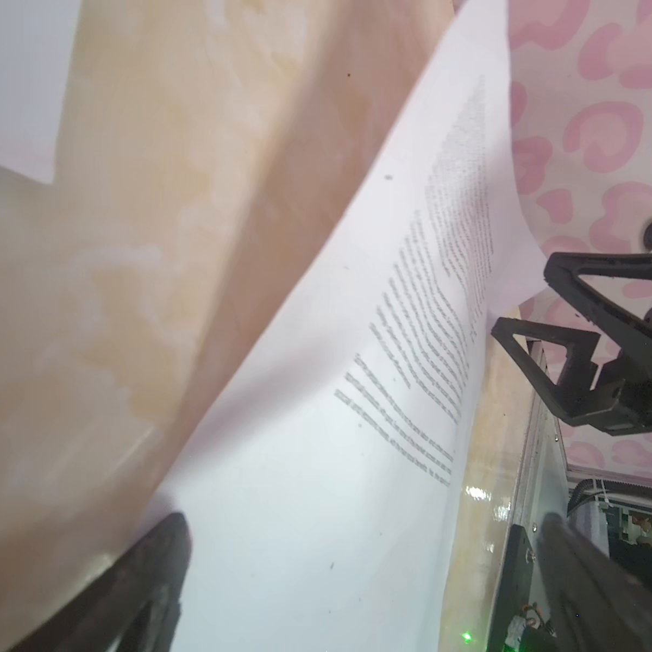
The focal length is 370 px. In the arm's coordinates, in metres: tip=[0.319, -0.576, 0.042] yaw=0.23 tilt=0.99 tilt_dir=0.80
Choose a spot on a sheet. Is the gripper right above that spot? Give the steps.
Sheet: at (315, 476)
Going straight down, the gripper lands at: (265, 497)
Error right in the image ~ 0.020 m
Error up in the image ~ 0.001 m
Image right, in the arm's axes = (cos(yaw), sin(yaw)) = (cos(0.23), sin(0.23)) = (0.974, 0.228)
Image up, in the arm's axes = (-sin(yaw), cos(yaw)) = (-0.228, 0.974)
Move = error right * image right + error up * image up = 0.020 * (0.974, 0.228) + 0.001 * (-0.228, 0.974) = (0.019, 0.006) m
Target = tip + move = (0.319, -0.576) + (0.019, 0.006) = (0.338, -0.570) m
Length of the move = sqrt(0.019**2 + 0.006**2) = 0.01992 m
Lined up (within 0.02 m)? 0.01992 < 0.02, so yes
